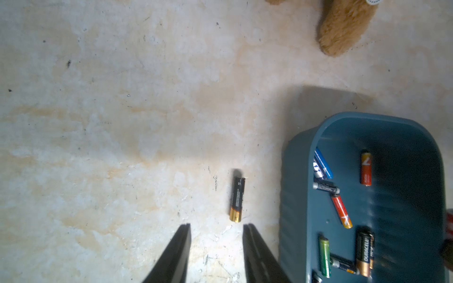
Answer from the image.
The dark battery at x=239, y=181 sits on which side of the fingers, left or right? Answer in a sentence.
Answer: Horizontally, the dark battery at x=239, y=181 is offset from the gripper to the right.
pointing at the green battery at x=324, y=249: required horizontal and vertical move
I need it in inches. Answer in a sentence.
Answer: Aiming the tool tip at the green battery at x=324, y=249 without moving forward requires 5.3 in right and 4.7 in down.
How much more must the gripper move forward for its fingers to be level with the dark battery at x=239, y=181? I need it in inches. Answer in a sentence.
Answer: Along the gripper's pointing direction, the dark battery at x=239, y=181 lies ahead of the fingertips by 3.4 in.
For alignment with the orange battery at x=365, y=170, is a rightward move of the end effector required?
Answer: yes
Along the tool's pointing axis, how far past the tip is the orange battery at x=365, y=170? I need it in inches. Answer in a sentence.
Answer: The gripper's remaining advance to be level with the orange battery at x=365, y=170 is 4.7 in.
How big is the sideways gap from the hand to the teal storage box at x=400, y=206, and which way? I need it in inches. Answer in a sentence.
Answer: I need to move sideways to line up with the teal storage box, and the move is 9.1 in right.
